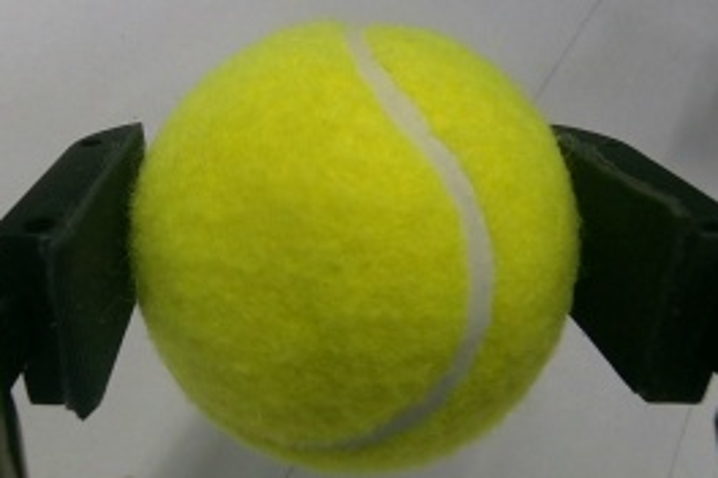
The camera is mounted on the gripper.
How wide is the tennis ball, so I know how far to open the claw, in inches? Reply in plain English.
The real width of the tennis ball is roughly 2.6 inches.
